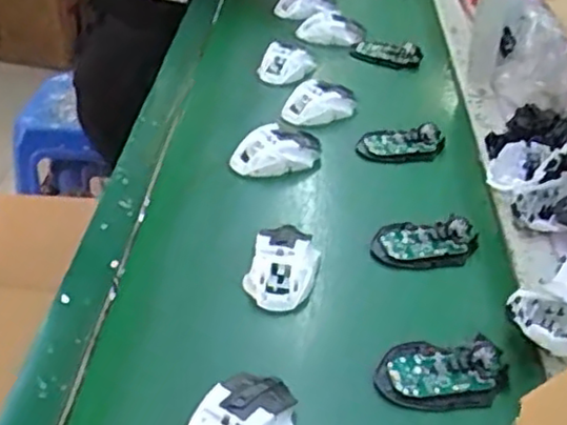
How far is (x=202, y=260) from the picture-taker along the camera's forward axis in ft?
2.61

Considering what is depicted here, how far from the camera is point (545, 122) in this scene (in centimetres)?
93.2

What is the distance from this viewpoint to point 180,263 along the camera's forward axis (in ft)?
2.62

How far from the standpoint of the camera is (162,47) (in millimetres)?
1416

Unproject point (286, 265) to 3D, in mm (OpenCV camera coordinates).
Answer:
(3, 51, 706)

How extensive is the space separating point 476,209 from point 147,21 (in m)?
0.85

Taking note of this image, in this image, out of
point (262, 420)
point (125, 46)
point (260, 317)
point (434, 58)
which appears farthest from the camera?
point (125, 46)

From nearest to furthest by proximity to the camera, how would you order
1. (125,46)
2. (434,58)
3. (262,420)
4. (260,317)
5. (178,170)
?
(262,420)
(260,317)
(178,170)
(434,58)
(125,46)

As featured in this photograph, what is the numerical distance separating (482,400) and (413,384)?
0.06m

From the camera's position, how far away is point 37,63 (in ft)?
8.41

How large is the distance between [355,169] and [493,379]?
367mm

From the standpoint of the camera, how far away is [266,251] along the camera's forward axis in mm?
714

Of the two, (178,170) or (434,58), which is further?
(434,58)

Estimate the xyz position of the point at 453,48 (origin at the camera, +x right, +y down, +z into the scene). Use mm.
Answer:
(283, -272, 1195)

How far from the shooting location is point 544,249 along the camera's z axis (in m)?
0.78

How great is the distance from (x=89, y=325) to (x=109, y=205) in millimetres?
177

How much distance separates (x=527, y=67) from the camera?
0.94 meters

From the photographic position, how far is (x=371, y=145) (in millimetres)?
919

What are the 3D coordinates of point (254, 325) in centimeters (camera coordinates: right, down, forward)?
(-2.8, 10.7, 68.9)

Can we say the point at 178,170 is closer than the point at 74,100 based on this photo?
Yes

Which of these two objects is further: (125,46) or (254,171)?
(125,46)

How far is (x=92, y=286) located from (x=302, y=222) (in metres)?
0.23

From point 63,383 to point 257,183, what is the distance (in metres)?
0.34
